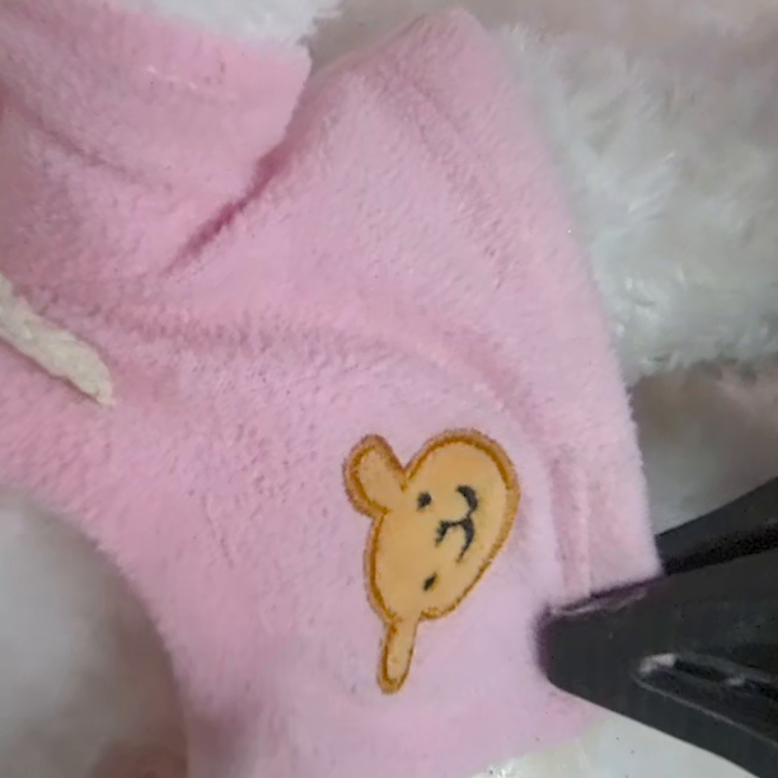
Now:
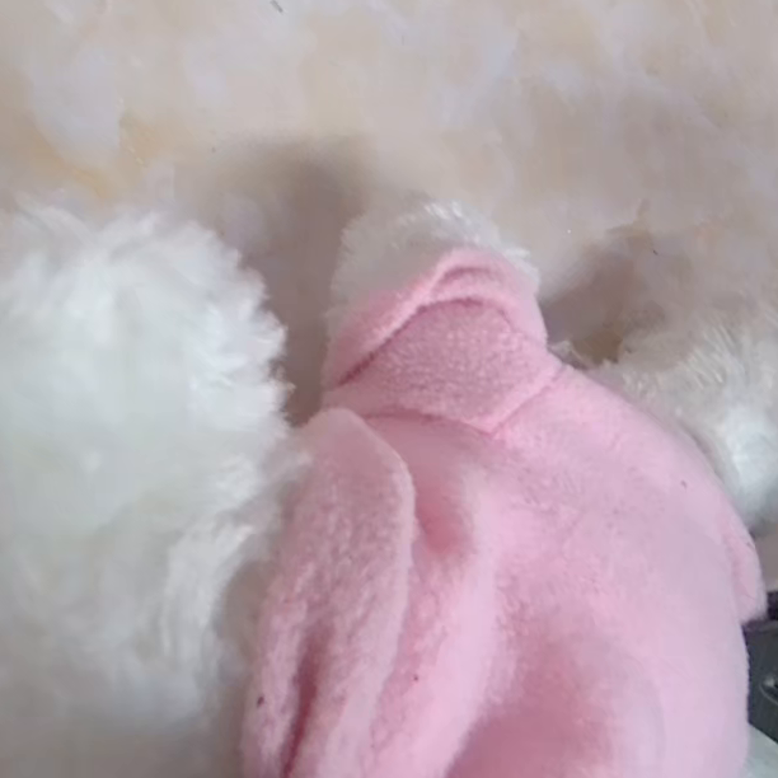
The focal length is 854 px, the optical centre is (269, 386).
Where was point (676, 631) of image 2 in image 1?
moved
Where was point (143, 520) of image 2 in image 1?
moved
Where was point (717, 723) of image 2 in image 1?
moved
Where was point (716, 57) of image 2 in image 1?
out of view
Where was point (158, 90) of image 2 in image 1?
out of view
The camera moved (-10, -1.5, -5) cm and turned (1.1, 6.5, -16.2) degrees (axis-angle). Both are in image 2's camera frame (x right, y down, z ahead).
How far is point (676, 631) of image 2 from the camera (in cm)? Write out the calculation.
Match in image 1: it moved, so can't triangulate
Estimated depth ≈ 14.5 cm
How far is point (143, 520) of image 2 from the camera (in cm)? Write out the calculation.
Match in image 1: it moved, so can't triangulate
Estimated depth ≈ 9.5 cm
